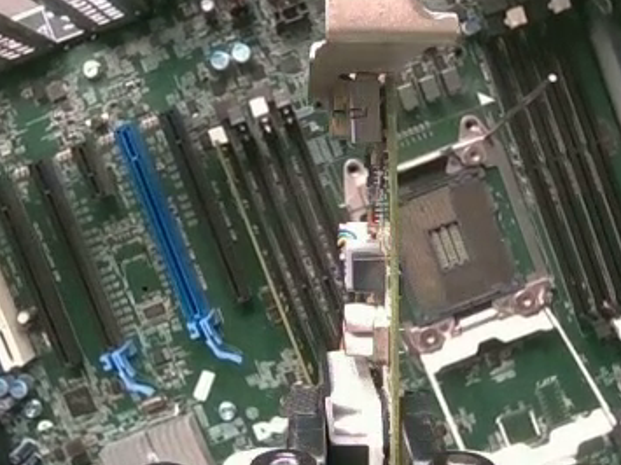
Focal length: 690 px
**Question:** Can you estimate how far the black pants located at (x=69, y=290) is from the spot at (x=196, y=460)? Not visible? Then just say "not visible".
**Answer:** not visible

